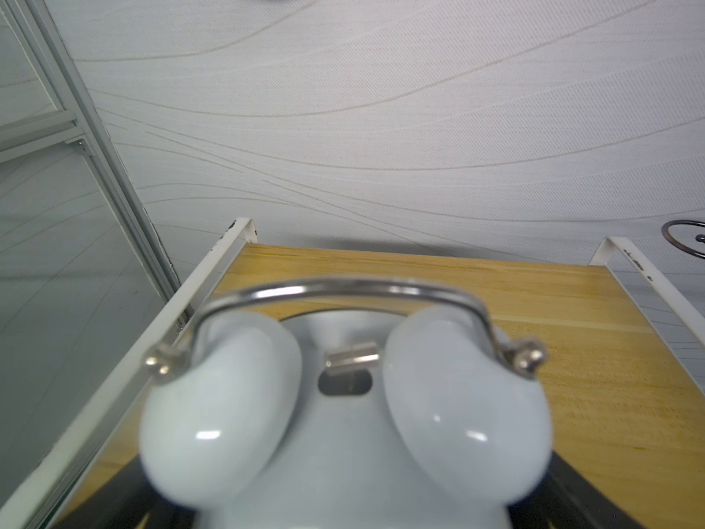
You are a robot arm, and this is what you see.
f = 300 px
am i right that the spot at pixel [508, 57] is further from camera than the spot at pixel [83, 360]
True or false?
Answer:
False.
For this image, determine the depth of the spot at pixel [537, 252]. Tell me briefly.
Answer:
Maybe 42.3 cm.
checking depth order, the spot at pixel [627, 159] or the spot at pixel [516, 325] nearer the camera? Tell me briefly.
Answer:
The spot at pixel [516, 325], by the look of it.
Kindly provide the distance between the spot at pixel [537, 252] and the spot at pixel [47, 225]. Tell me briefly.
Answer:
Estimated: 68.0 cm.
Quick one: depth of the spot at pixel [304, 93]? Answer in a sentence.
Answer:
It's about 34.7 cm away.
